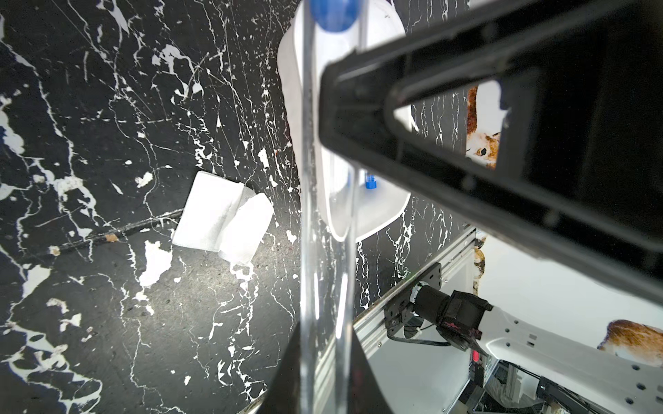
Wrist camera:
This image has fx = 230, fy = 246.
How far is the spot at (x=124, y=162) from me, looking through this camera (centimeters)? The depth is 19.4 centimeters.
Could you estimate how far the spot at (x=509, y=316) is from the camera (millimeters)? Approximately 368 millimeters.
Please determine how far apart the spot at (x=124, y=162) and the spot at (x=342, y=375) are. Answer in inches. Looks like 9.0 inches.
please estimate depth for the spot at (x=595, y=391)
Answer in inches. That's 10.3 inches.
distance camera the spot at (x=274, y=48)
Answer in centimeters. Close to 25.3 centimeters.
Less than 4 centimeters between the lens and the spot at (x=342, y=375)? no
